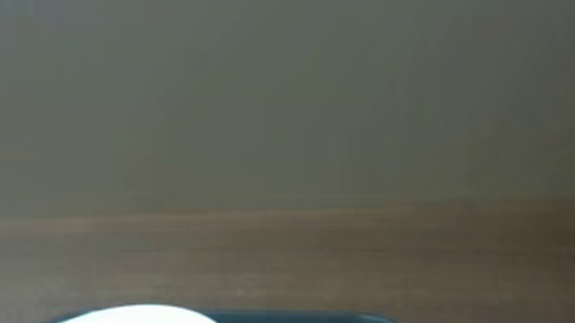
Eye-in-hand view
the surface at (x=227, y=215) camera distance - 25 inches
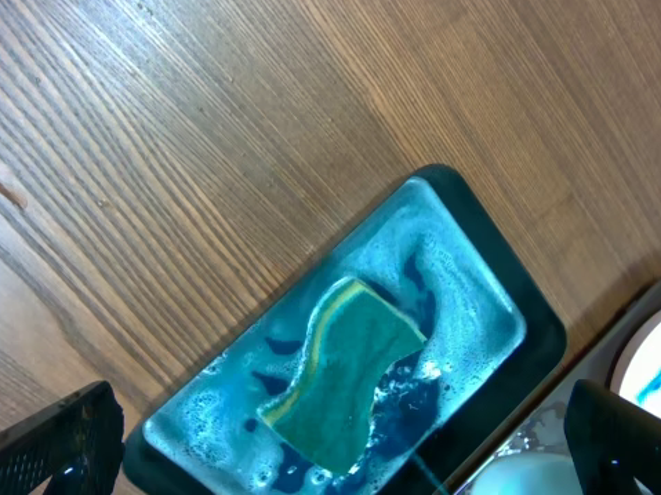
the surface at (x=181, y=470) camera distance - 12 inches
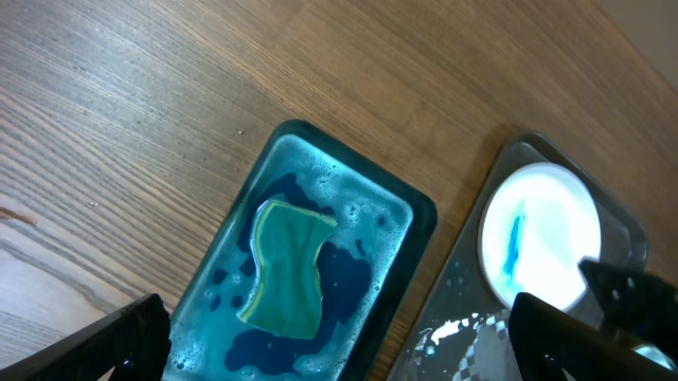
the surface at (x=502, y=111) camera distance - 17 inches
